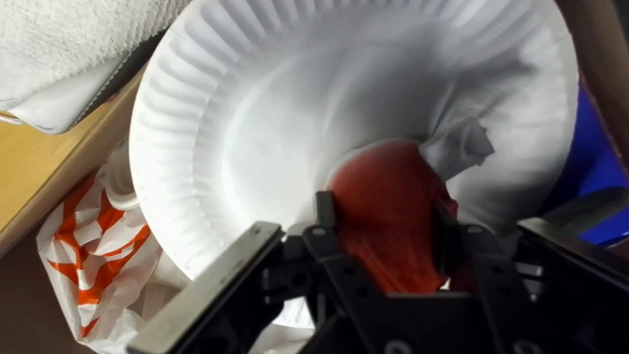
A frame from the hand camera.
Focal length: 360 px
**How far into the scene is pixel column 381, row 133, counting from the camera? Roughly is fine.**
about 209 millimeters

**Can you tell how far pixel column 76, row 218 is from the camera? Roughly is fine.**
about 312 millimeters

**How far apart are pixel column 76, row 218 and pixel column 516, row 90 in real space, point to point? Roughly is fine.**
about 343 millimeters

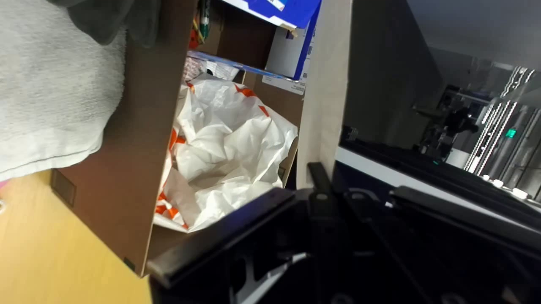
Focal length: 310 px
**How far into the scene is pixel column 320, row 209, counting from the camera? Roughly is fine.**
about 116 millimeters

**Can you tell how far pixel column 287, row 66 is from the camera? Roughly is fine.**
about 528 millimeters

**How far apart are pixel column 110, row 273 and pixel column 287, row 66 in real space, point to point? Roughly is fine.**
about 608 millimeters

